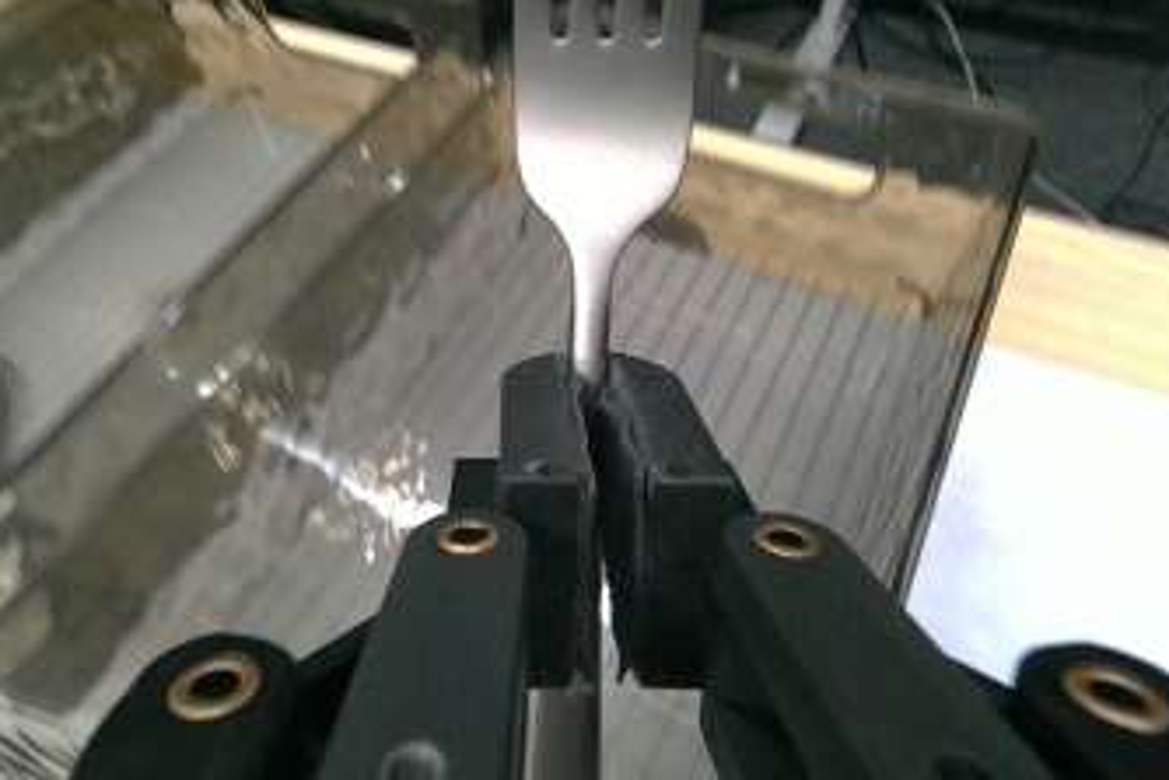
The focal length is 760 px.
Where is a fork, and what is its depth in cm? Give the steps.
Pixel: (603, 89)
Opposite edges: (519, 167), (684, 167)
Size in pixels = 684 - 519 = 165 px
Real size ≈ 1.8 cm
Depth = focal length * real size / size in pixels = 760 * 1.8 / 165 = 8.3 cm
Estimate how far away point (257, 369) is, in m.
0.232
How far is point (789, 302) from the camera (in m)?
0.275
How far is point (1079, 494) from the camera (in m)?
0.222
